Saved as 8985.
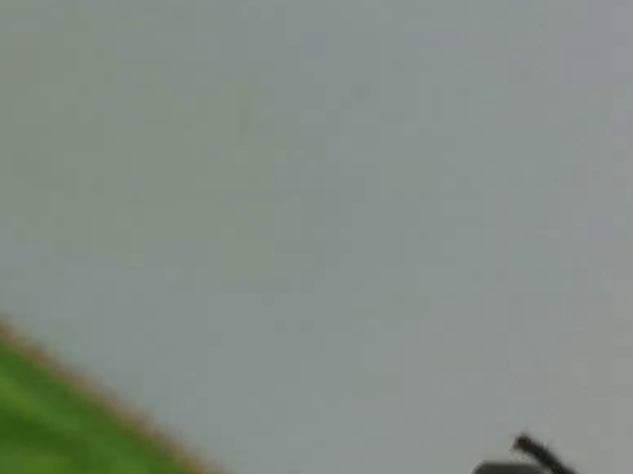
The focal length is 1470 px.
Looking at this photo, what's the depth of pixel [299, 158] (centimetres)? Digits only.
47.7

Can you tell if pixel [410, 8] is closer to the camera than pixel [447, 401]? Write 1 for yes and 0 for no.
1

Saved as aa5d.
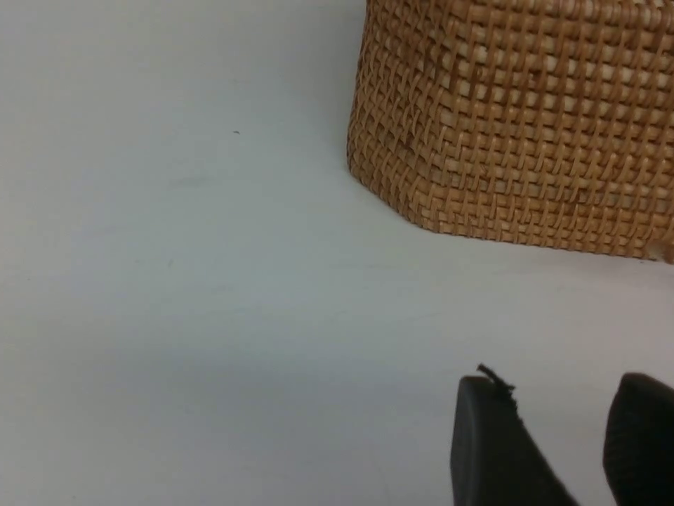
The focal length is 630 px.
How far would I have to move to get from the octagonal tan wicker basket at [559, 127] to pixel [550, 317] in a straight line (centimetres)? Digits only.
7.8

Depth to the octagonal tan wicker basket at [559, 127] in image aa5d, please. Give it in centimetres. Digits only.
26.0

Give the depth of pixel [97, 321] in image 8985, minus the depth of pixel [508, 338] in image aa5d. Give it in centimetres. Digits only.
24.6

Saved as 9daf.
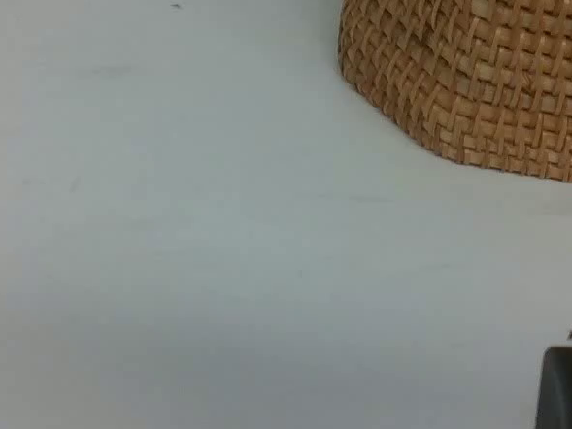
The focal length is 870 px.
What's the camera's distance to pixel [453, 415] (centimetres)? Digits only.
22.8

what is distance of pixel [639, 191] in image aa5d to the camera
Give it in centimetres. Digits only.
27.8

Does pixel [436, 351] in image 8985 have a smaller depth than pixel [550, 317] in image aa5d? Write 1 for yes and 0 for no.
0

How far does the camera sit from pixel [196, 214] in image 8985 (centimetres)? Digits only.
48.7

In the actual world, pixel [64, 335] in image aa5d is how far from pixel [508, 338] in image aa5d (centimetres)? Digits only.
17.4

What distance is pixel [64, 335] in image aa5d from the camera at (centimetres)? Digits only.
23.6

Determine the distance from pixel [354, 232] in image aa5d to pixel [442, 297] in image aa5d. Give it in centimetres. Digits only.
5.2

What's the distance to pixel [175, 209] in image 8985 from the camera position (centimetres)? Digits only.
48.6

